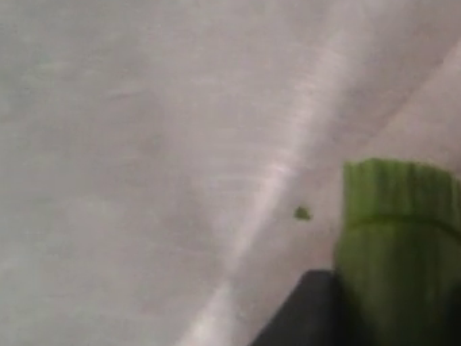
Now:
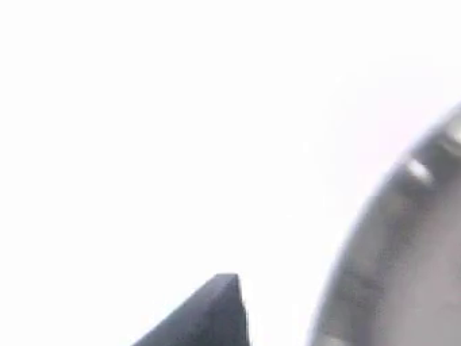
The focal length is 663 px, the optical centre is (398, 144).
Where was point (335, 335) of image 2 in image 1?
out of view
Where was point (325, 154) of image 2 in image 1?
out of view
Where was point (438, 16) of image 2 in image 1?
out of view
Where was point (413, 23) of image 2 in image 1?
out of view
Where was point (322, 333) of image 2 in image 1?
out of view
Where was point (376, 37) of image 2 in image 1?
out of view
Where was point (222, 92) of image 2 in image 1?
out of view
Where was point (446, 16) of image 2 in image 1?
out of view
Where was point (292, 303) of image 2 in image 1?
out of view
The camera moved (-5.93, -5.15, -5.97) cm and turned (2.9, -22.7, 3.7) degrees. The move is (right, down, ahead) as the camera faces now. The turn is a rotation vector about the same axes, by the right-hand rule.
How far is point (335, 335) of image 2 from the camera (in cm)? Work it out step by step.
Same point in image 1: out of view, so can't triangulate
Depth by eye ≈ 26.1 cm
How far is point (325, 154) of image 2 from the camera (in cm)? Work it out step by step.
Same point in image 1: out of view, so can't triangulate
Depth by eye ≈ 29.9 cm
